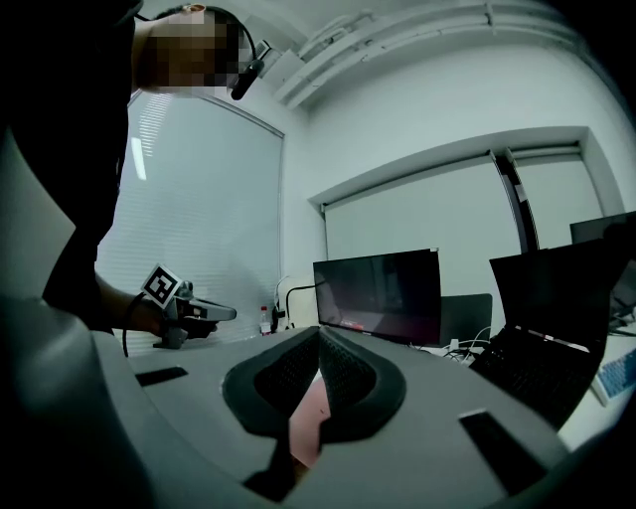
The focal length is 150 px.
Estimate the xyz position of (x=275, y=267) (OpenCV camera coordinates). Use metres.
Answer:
(-0.284, 0.094, 0.930)

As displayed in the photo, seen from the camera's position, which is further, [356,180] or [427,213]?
[356,180]

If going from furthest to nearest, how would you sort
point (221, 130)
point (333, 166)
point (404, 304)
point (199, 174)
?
1. point (333, 166)
2. point (221, 130)
3. point (199, 174)
4. point (404, 304)

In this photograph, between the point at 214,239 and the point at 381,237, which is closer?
the point at 214,239

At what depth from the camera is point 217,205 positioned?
27.35 inches

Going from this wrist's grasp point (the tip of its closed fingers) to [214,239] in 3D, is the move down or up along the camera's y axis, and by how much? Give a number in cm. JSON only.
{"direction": "up", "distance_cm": 12.5}

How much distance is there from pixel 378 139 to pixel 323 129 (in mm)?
670

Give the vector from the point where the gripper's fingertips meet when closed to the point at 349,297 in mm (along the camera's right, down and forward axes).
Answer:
(146, 160, 586)

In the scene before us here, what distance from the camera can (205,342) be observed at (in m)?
0.552

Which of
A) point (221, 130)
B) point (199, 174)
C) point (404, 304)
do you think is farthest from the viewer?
point (221, 130)

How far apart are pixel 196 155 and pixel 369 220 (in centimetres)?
115.7

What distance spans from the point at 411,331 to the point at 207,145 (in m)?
1.408

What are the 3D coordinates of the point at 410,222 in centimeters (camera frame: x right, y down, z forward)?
(55.2, -18.9, 82.2)

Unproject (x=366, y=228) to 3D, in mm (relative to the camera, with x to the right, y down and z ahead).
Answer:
(323, -177, 1022)

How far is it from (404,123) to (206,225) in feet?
4.333

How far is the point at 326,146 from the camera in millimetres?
1153

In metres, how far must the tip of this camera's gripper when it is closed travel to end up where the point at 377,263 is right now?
0.554

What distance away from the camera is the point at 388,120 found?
2.577ft

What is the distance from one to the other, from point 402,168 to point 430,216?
0.351m

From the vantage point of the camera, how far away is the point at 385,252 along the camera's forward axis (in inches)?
36.29

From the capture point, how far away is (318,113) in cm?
128.9

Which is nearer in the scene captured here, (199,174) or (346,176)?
(199,174)

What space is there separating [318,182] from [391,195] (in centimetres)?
58.2

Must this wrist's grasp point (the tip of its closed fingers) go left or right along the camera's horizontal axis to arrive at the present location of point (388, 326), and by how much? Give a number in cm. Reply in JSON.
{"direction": "right", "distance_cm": 29.1}

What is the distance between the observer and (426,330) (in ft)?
1.502

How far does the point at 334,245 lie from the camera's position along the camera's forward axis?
3.925ft

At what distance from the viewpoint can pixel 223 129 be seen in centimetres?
71.9
